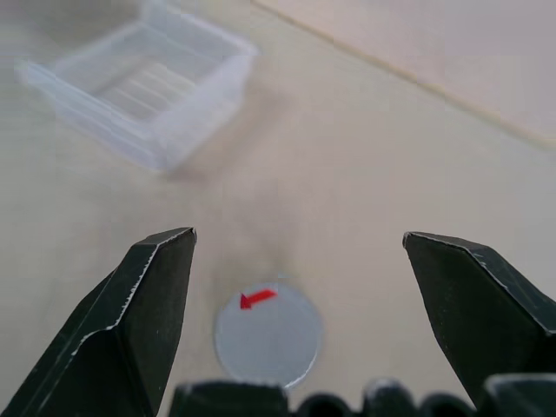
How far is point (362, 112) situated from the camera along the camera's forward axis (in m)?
0.27

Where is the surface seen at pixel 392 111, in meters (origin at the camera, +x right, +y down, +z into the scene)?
(0.095, -0.078, 0.276)

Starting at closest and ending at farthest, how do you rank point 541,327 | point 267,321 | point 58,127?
point 541,327 → point 267,321 → point 58,127

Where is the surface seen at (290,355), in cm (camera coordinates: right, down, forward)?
(0.7, 6.9, 16.0)

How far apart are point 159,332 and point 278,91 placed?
0.762 feet

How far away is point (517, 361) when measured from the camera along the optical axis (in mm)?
62

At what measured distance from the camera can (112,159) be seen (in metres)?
0.21

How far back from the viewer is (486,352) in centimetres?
6.9

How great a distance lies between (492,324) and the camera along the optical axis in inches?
2.64

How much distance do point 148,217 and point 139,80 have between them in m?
0.12

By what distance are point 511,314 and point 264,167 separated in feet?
0.58

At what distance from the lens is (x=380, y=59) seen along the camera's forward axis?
0.32 m

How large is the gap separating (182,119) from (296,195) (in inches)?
3.20

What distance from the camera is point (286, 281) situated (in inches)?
7.20

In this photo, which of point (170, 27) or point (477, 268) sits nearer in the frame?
point (477, 268)

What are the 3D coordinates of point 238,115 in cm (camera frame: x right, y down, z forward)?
(-2.6, -6.8, 25.0)

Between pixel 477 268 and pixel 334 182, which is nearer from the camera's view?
pixel 477 268

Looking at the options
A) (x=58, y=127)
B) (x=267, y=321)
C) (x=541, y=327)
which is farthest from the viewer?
(x=58, y=127)

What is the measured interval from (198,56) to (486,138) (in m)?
0.24

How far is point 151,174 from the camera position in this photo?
0.21 m

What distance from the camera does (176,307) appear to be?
85 millimetres

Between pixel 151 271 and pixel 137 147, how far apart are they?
0.14 metres
